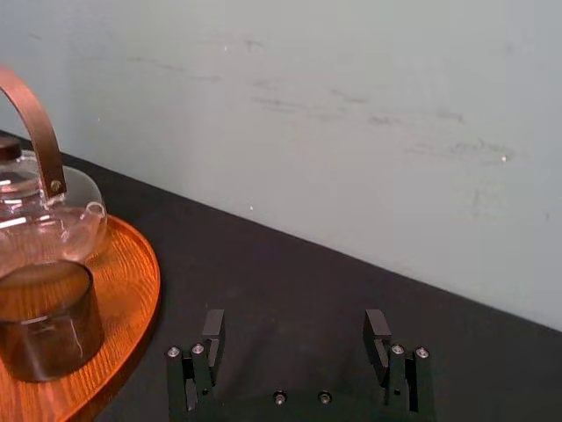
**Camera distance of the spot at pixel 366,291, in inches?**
around 14.5in

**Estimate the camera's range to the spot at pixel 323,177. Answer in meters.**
around 0.402m

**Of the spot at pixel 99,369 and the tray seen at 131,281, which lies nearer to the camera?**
the spot at pixel 99,369

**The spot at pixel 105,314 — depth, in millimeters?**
around 301mm

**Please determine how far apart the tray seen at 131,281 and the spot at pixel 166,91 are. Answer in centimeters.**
around 26.1cm

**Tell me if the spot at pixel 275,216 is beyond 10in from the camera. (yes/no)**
yes

